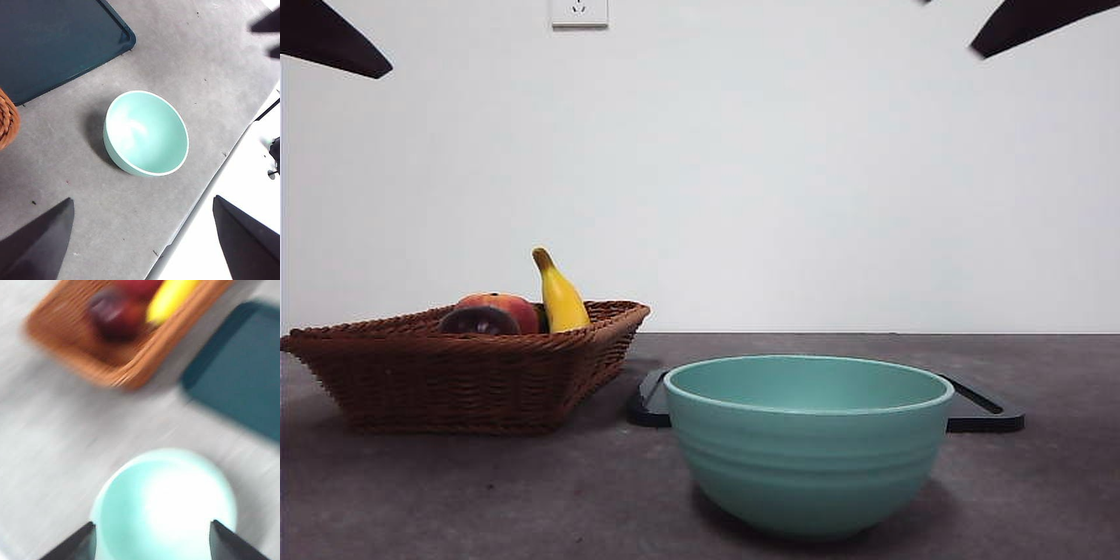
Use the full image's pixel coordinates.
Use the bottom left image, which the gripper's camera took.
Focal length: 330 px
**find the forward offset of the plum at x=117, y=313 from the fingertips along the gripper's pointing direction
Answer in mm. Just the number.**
326

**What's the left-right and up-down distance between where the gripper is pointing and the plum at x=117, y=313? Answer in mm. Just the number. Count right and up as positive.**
-40, +81

